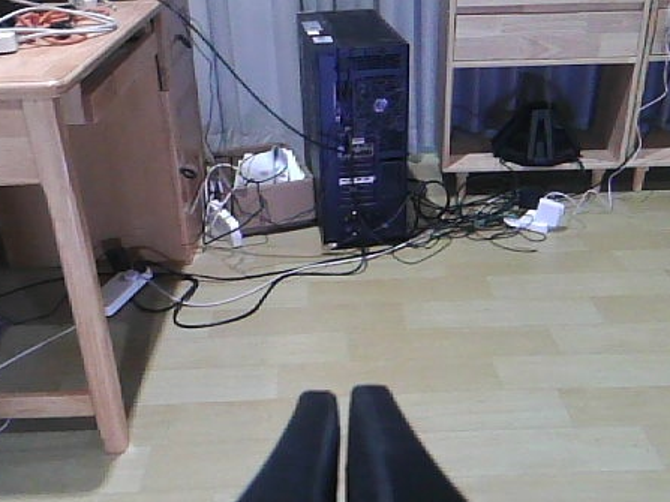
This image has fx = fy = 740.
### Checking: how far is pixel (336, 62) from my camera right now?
Roughly 192.9 cm

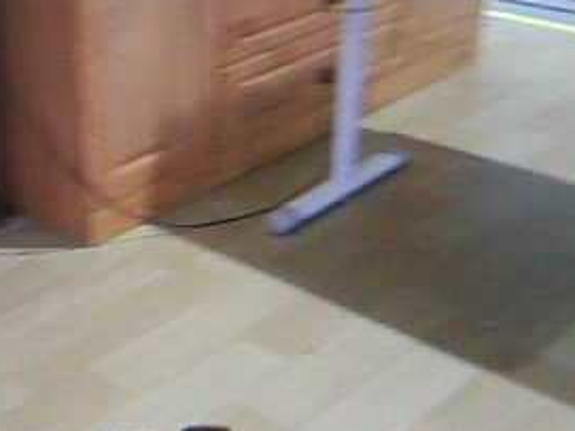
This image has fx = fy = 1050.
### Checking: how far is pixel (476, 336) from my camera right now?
Roughly 186.3 cm

